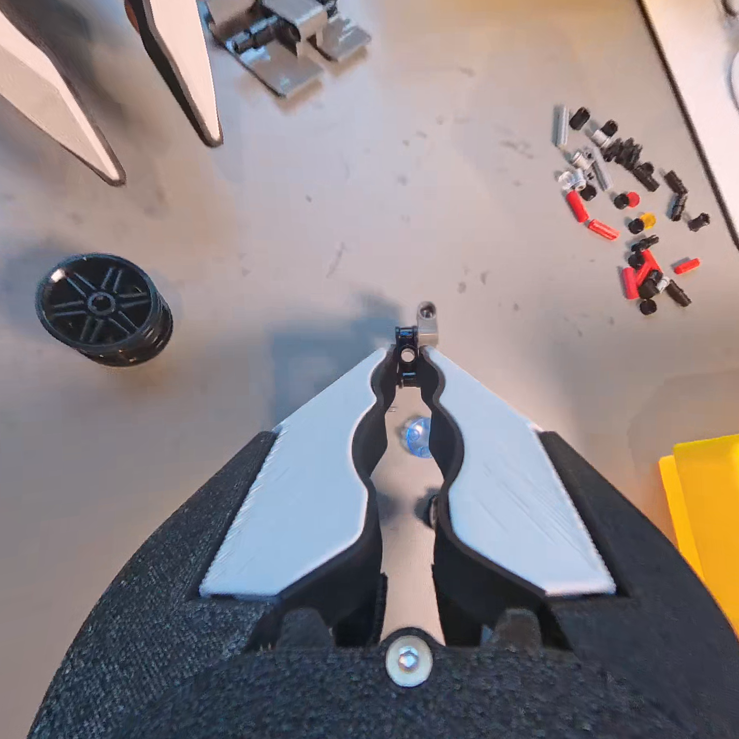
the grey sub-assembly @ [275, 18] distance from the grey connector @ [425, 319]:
0.137 meters.
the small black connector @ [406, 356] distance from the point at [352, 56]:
0.150 meters.
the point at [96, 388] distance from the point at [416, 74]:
0.193 meters.
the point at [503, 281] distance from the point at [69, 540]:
0.186 meters.
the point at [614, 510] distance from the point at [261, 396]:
0.120 meters.
